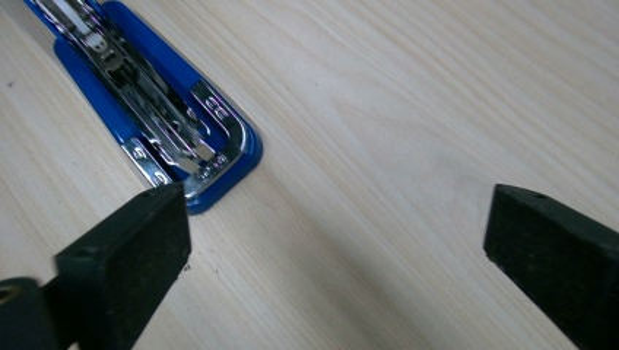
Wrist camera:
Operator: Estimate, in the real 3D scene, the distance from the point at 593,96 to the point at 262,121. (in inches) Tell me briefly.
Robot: A string stretched from the point at 593,96 to the point at 262,121 would measure 7.0 in.
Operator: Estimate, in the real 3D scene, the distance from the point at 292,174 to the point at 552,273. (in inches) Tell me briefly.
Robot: A string stretched from the point at 292,174 to the point at 552,273 would measure 4.6 in.
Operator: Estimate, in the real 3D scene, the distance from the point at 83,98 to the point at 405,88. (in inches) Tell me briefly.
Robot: A string stretched from the point at 83,98 to the point at 405,88 would measure 7.2 in.
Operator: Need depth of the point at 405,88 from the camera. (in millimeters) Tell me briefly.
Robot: The range from the camera to the point at 405,88 is 174 mm.
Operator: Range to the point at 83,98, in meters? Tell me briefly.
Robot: Seen from the camera, the point at 83,98 lies at a depth of 0.182 m.
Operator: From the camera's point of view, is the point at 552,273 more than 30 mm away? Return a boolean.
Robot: true
